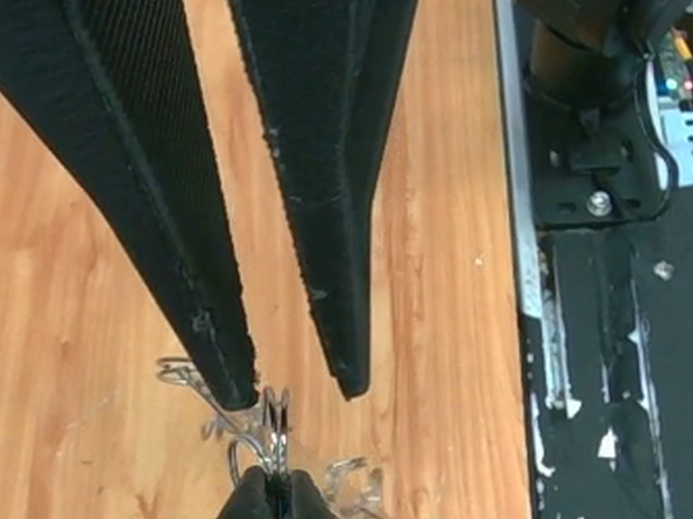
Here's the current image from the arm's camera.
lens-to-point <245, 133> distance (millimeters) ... 573
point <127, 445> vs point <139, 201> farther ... point <127, 445>
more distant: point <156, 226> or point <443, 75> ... point <443, 75>
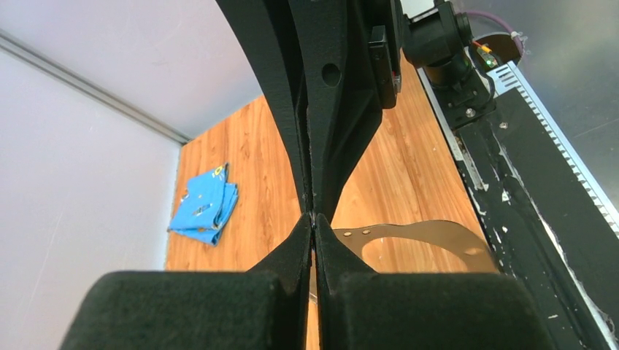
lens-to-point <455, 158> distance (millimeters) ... 468
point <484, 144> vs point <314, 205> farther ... point <484, 144>
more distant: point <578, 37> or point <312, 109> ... point <578, 37>
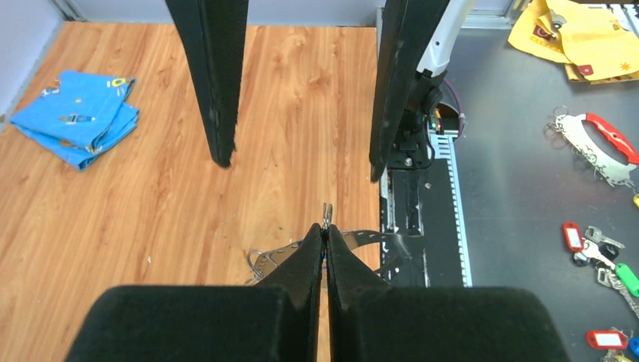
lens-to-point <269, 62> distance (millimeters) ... 666
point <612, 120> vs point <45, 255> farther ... point <612, 120>
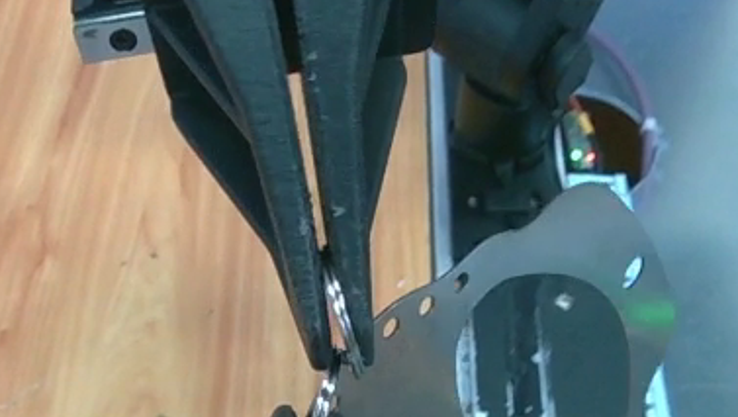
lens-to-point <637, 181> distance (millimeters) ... 588
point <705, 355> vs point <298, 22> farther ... point <705, 355>
